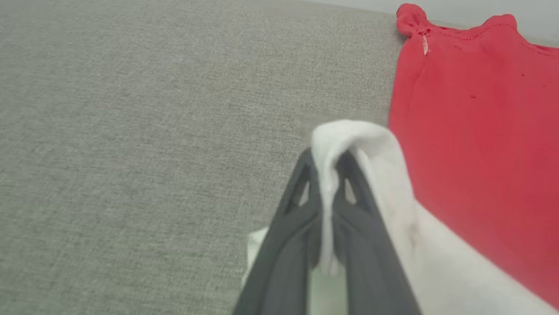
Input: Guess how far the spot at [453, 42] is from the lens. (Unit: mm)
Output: 287 mm
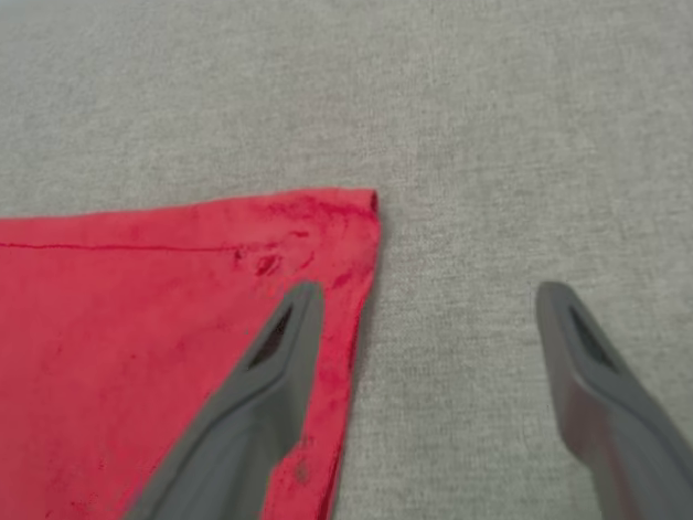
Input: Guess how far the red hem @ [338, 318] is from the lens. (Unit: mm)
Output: 160 mm
